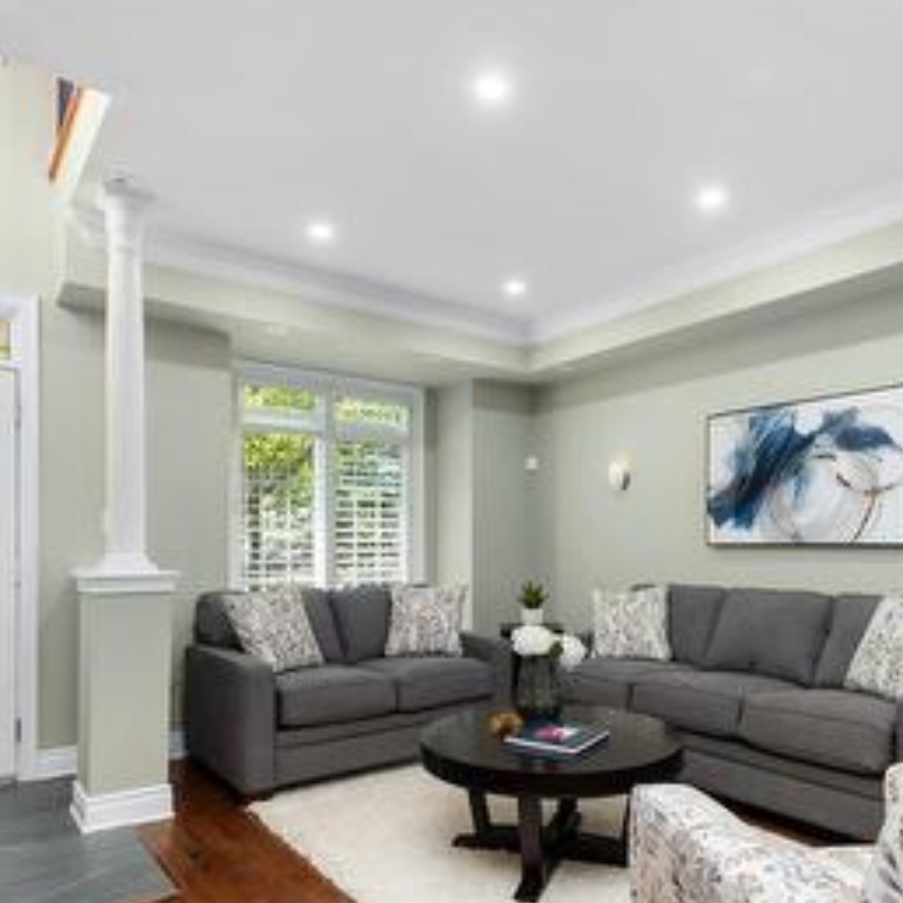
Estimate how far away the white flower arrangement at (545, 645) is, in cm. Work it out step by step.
Endpoints: (510, 634), (586, 655)
Actual size ≈ 32.3 cm
Size in the image = √((586 - 510)² + (655 - 634)²) = 79 px
Focal length ≈ 770 px
Distance = focal length × actual size / size in the image = 770 × 32.3 / 79 = 314.8 cm
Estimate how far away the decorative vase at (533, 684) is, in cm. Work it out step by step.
Endpoints: (535, 655), (535, 723)
Actual size ≈ 28.1 cm
Size in the image = 723 - 655 = 68 px
Distance = focal length × actual size / size in the image = 770 × 28.1 / 68 = 318.2 cm
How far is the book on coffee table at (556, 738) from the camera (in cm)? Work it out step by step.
Endpoints: (504, 742), (608, 738)
Actual size ≈ 39.1 cm
Size in the image = √((608 - 504)² + (742 - 738)²) = 104 px
Distance = focal length × actual size / size in the image = 770 × 39.1 / 104 = 289.5 cm
